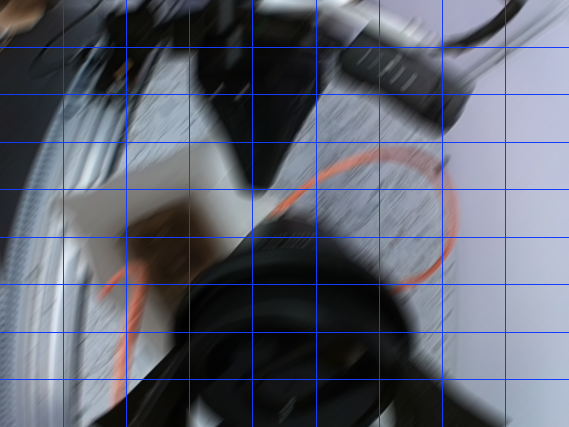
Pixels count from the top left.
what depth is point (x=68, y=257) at Its depth is about 349 millimeters.
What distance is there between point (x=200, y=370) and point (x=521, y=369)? roughly 639 millimeters
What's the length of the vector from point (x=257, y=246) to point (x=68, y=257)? That's roughly 397 millimeters.
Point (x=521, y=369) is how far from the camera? It's 409 millimeters away.
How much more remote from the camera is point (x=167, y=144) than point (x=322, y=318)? Roughly 379 millimeters farther from the camera.
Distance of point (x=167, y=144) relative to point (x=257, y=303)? Estimated: 438 millimeters.
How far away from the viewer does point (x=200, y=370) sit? About 82 millimeters from the camera.
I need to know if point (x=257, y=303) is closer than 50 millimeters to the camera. no
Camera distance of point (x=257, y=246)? Point (x=257, y=246) sits about 91 millimeters away.
